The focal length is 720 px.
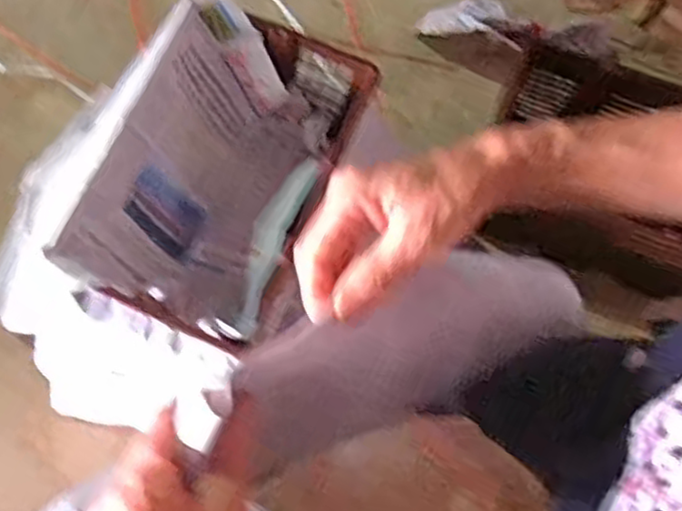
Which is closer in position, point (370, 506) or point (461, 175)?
point (461, 175)

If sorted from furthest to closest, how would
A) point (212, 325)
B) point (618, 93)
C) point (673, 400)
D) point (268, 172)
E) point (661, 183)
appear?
point (618, 93), point (268, 172), point (212, 325), point (661, 183), point (673, 400)

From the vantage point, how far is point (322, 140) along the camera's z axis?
1.112 m

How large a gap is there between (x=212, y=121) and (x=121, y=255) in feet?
0.817

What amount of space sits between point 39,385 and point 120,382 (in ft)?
0.721

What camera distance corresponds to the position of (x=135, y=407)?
106.8 cm

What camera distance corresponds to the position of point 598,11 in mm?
1566

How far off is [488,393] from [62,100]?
987 millimetres

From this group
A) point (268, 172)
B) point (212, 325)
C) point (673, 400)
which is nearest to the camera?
point (673, 400)

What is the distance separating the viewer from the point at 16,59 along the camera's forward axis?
1382mm

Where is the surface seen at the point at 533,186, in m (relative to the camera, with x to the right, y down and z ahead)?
(0.101, -0.038, 0.406)

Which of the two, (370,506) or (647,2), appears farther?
(647,2)

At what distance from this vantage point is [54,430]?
1.150m

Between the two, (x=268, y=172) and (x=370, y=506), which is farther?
(x=370, y=506)

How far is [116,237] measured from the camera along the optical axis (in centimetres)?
94.3

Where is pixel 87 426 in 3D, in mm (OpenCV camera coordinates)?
(-430, 287, 1173)

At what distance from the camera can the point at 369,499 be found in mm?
1270

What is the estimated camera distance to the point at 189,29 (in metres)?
0.982

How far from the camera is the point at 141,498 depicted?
31.1cm

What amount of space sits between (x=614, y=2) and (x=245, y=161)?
0.925m

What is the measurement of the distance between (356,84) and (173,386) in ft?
1.675

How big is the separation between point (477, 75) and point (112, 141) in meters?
0.901

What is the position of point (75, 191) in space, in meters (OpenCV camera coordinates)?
(-0.350, -0.084, 0.898)
